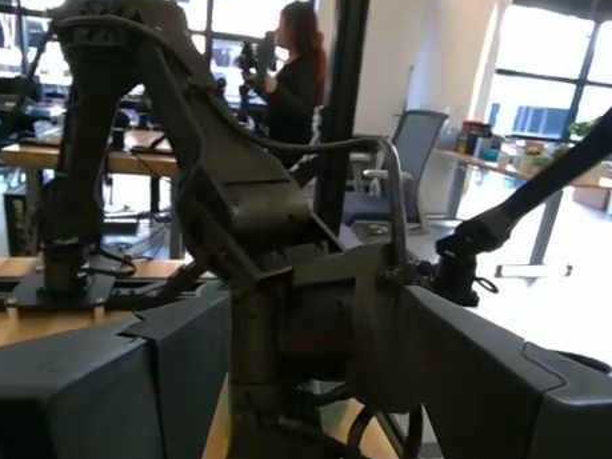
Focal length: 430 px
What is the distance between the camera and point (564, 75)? 16.5 ft
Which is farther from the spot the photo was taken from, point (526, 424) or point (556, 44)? point (556, 44)
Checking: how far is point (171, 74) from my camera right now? 1.0 ft
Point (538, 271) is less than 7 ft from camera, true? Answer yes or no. no
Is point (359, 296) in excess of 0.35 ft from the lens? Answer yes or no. yes
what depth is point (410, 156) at 8.6 ft
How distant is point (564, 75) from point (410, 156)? 11.7 ft
